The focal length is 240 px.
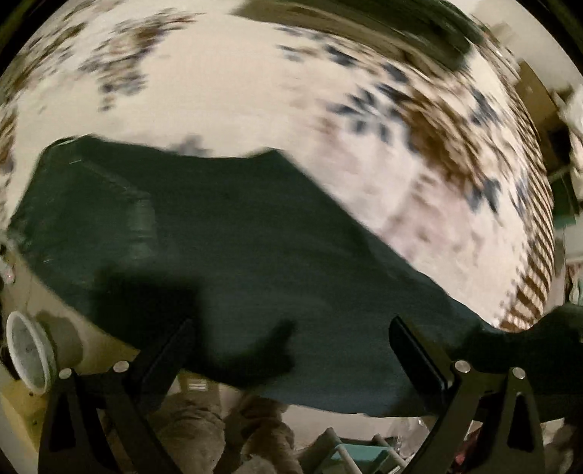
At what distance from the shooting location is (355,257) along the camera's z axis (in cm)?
19.1

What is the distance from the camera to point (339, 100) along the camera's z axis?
0.20 metres

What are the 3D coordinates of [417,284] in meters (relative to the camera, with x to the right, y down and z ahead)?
(0.123, 0.045, 0.201)

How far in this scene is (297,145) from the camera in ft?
0.66

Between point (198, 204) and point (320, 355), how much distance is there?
15.6cm

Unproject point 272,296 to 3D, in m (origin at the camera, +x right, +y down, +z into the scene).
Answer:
(-0.014, 0.045, 0.173)

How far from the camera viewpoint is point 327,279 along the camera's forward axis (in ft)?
0.60

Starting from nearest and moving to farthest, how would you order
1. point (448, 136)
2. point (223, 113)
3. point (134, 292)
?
point (134, 292)
point (223, 113)
point (448, 136)

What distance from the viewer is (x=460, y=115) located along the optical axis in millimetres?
236

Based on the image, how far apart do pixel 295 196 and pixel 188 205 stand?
0.09m

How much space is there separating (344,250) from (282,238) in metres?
0.05

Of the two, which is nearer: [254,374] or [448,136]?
[254,374]

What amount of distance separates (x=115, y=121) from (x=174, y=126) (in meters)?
0.07

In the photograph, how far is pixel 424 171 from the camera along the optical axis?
22.0 cm

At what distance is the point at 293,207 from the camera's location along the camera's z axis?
183 mm

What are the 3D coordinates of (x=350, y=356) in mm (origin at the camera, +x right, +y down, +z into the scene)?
(52, 104, 180)

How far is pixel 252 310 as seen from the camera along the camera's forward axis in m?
0.17

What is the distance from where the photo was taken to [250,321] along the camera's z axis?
6.64 inches

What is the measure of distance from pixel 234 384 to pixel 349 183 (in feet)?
0.67

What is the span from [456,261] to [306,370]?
20.9 cm

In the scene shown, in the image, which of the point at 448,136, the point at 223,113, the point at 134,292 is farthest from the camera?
the point at 448,136

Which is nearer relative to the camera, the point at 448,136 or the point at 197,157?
the point at 197,157

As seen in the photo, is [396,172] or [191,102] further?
[396,172]
